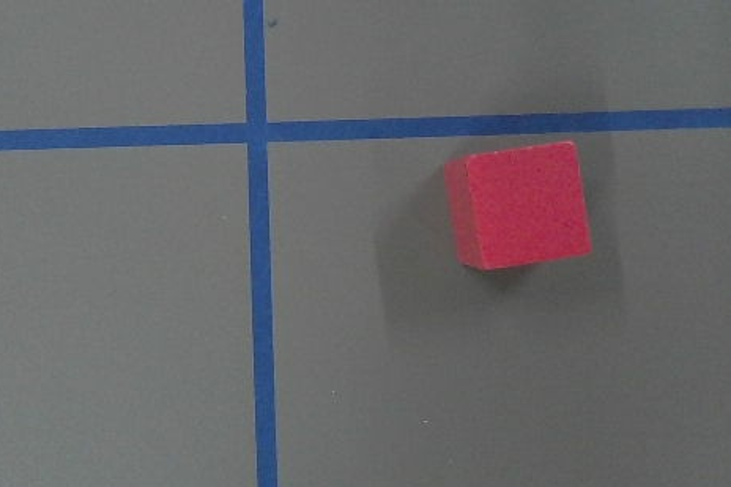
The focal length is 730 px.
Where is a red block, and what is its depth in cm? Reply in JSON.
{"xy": [519, 208], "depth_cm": 32.1}
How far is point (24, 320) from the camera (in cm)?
36.5
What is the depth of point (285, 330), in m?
0.367
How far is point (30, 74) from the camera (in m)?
0.369
